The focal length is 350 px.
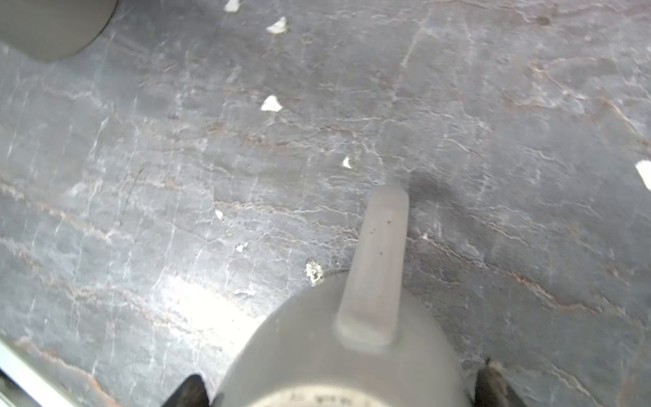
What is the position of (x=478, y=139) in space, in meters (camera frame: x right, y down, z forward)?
(0.074, -0.029, 0.166)

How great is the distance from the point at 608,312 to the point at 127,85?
260 mm

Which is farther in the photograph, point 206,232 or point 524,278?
point 206,232

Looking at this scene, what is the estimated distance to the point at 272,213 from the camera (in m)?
0.177

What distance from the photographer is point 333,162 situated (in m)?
0.175

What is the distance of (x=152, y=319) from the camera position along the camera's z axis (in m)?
0.180

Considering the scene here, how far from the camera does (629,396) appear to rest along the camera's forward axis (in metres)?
0.144

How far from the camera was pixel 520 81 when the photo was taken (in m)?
0.166

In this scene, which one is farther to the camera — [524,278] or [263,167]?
[263,167]

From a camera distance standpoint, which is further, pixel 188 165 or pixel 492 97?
pixel 188 165

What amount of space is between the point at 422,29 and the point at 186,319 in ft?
0.593

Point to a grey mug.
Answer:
[340, 382]

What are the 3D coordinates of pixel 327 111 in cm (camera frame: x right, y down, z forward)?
(0.2, -4.4, 17.9)

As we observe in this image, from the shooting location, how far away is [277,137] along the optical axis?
0.595 ft

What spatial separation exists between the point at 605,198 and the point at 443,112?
0.081 meters

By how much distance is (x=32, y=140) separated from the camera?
0.203m

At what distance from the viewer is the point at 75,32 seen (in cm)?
19.6

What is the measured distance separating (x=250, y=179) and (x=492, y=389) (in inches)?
5.33
